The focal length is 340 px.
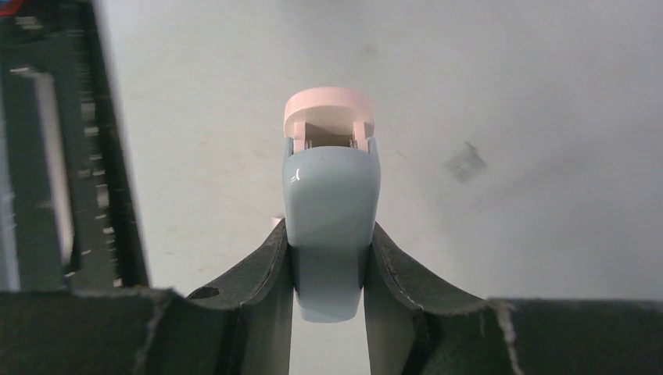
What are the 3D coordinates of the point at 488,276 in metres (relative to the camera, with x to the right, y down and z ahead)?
(0.120, 0.069, 0.262)

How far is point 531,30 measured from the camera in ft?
0.908

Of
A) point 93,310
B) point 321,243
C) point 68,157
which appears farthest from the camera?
point 68,157

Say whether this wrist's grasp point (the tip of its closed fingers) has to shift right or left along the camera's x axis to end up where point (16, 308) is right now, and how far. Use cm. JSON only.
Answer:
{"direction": "left", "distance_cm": 3.0}

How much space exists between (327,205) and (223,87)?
28.3 cm

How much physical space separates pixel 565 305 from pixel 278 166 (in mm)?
289

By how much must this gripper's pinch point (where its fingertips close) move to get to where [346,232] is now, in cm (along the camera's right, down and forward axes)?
(0.5, -0.4, -4.9)

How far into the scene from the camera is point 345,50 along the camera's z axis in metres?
0.310

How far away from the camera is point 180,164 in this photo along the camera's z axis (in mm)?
333

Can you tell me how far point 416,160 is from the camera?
28.5 centimetres

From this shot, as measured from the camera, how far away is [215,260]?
1.028 ft

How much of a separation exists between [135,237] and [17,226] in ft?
0.464

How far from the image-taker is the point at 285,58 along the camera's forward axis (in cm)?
32.2

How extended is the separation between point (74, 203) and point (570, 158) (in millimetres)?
470

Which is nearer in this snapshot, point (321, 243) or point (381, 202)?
point (321, 243)

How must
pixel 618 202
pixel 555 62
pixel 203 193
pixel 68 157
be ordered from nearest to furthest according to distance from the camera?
pixel 618 202 → pixel 555 62 → pixel 203 193 → pixel 68 157

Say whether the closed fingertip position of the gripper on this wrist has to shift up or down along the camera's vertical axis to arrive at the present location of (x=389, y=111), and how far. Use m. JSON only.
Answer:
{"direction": "up", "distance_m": 0.084}

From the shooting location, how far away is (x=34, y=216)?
1.179 ft

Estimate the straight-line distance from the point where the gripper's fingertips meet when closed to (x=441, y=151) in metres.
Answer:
0.166

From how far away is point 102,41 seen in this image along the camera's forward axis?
37.7 cm

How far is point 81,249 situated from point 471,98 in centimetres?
40.5

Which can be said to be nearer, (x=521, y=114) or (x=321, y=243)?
(x=321, y=243)

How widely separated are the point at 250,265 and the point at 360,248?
34 mm

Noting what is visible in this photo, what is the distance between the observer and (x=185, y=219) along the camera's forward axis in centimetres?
32.5

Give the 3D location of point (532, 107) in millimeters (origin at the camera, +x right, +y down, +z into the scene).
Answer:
(159, -65, 270)

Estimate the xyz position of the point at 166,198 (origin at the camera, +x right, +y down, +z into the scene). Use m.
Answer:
(-0.167, 0.010, 0.333)
